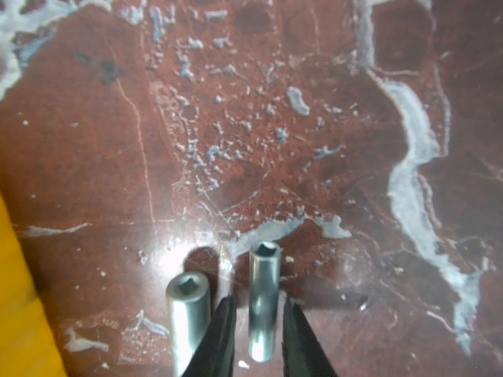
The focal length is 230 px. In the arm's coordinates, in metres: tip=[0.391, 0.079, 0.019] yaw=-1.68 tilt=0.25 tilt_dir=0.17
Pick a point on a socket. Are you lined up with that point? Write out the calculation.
Socket: at (264, 303)
Going straight down, the gripper lands at: (258, 309)
Gap right in the image ≈ 0.002 m
Gap up in the image ≈ 0.008 m
Image right, in the arm's axes = (cos(yaw), sin(yaw)) = (cos(-1.68), sin(-1.68)) = (-0.109, -0.994)
Image up, in the arm's axes = (-sin(yaw), cos(yaw)) = (0.994, -0.109)
Move = gap right × image right + gap up × image up = 0.002 × (-0.109, -0.994) + 0.008 × (0.994, -0.109) = (0.008, -0.003) m
New position = tip + move = (0.391, 0.079) + (0.008, -0.003) = (0.399, 0.076) m
Length of the move = √(0.008² + (-0.003)²) = 0.009 m
Lined up (within 0.02 m)? 0.009 < 0.02, so yes
